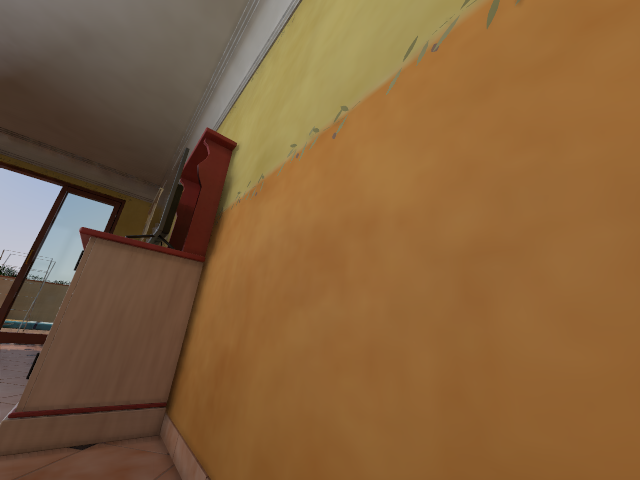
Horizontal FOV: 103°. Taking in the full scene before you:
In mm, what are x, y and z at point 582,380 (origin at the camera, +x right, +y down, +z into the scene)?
(247, 132, 241)

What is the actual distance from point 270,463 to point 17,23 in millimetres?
3430

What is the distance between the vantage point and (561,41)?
0.342 meters

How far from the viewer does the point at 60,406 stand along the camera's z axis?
957 millimetres

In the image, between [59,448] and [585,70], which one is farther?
[59,448]

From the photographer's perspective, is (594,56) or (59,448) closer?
(594,56)

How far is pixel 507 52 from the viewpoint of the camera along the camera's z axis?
0.397 m

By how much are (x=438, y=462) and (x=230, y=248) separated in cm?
102.4

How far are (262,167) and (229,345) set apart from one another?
73.0cm

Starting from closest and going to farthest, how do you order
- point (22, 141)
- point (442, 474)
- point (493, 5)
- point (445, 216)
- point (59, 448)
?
point (442, 474), point (445, 216), point (493, 5), point (59, 448), point (22, 141)

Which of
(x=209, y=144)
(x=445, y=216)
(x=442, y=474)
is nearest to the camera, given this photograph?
(x=442, y=474)

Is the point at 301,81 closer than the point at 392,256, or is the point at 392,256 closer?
the point at 392,256

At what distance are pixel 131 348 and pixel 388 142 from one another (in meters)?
1.318

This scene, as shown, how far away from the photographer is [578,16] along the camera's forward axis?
335 mm

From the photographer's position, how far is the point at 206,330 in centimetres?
107.4

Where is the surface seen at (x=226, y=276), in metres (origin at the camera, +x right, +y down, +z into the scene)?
(-0.393, 0.154, 1.079)

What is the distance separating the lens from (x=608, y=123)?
0.921 ft

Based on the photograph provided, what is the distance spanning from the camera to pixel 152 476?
2.689 ft

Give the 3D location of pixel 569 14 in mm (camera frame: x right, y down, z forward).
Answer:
(335, -303, 344)

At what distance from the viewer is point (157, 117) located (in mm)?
2782

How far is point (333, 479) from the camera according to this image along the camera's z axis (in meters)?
0.412

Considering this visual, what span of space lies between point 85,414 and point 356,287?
122.6 centimetres

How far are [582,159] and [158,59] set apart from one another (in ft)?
9.419
